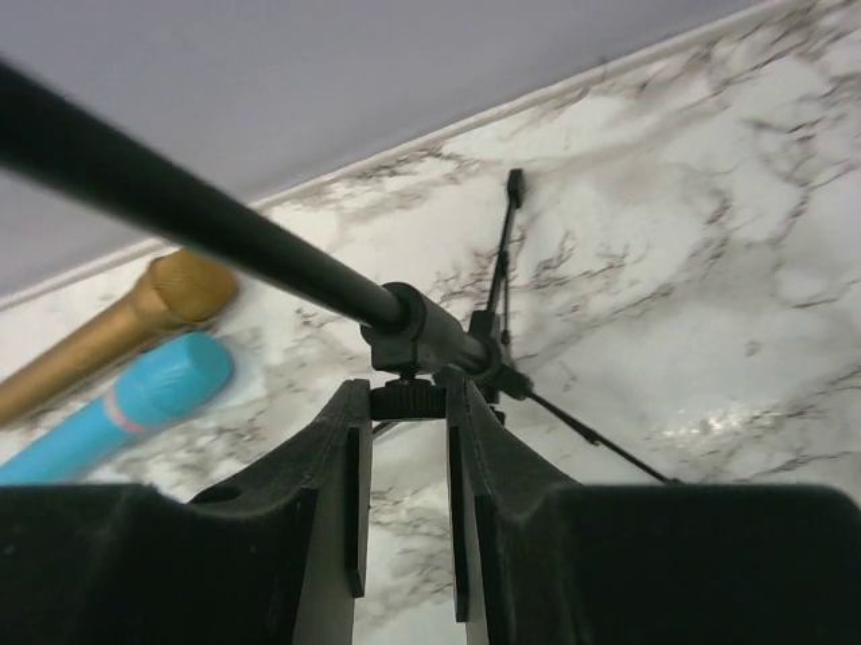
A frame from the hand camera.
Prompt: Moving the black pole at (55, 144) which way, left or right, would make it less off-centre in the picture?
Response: Right.

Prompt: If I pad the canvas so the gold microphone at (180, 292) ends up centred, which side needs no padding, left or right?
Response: Right.

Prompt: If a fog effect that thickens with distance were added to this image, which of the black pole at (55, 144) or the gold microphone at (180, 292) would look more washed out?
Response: The gold microphone.

